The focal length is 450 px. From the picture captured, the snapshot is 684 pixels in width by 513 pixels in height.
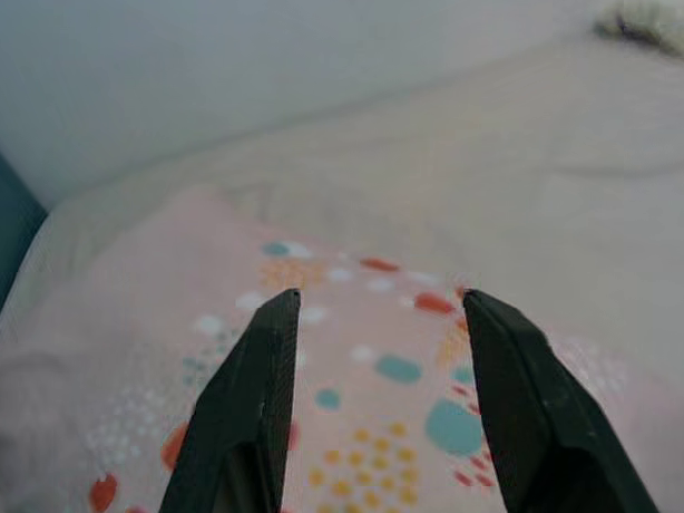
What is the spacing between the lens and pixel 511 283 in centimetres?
51.4

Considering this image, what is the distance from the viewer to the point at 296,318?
11.0 centimetres

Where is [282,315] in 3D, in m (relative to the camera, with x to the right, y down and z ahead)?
(-0.013, 0.012, 0.096)

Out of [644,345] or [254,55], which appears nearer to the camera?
[644,345]

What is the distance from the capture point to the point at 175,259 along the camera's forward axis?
42.8 centimetres

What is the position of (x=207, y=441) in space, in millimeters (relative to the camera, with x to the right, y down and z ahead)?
(-21, 28, 70)

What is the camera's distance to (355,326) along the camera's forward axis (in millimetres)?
322

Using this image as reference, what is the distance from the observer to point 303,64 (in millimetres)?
882

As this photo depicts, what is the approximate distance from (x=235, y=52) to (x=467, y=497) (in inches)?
32.92

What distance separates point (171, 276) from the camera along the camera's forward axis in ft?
1.332

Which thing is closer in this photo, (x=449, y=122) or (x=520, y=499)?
(x=520, y=499)

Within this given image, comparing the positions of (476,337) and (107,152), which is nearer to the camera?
(476,337)

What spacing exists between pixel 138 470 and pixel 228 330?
0.341 ft

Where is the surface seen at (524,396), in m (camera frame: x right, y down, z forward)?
(0.031, 0.024, 0.077)

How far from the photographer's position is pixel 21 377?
0.380m

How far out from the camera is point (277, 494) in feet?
0.265

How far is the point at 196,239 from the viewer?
45.3cm

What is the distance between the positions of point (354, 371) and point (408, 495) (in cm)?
7.8

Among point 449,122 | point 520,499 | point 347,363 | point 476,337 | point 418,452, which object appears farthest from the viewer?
point 449,122

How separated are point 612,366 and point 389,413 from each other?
0.498 feet

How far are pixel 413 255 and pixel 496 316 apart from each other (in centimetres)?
49.0

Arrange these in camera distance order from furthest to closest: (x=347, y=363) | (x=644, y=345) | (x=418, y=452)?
(x=644, y=345)
(x=347, y=363)
(x=418, y=452)

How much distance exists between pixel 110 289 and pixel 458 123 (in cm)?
64.5
